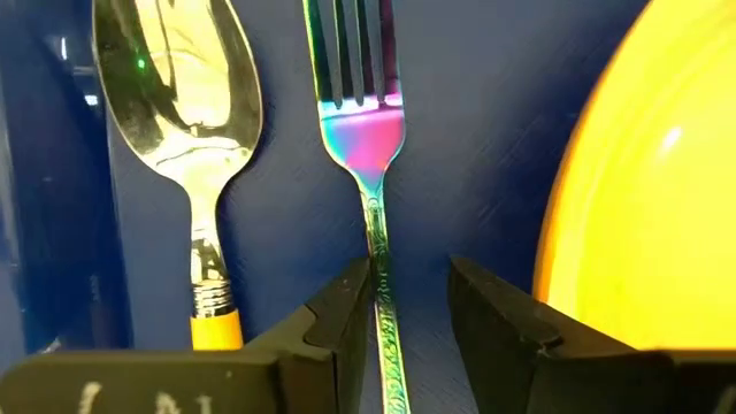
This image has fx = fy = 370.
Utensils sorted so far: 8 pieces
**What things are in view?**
A spoon, a fork, a yellow dish, a blue object at the left edge and the gripper's dark jaws are in view.

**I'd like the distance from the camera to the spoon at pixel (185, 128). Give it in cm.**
11.1 cm.

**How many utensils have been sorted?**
8 pieces

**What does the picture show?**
A gripper is positioned around the handle of a shiny rainbow-colored fork on a dark blue surface, with a spoon to its left and a yellow dish to its right.

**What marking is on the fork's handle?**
The fork's handle has an ornate, swirling embossed pattern.

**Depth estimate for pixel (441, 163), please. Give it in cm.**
11.6 cm.

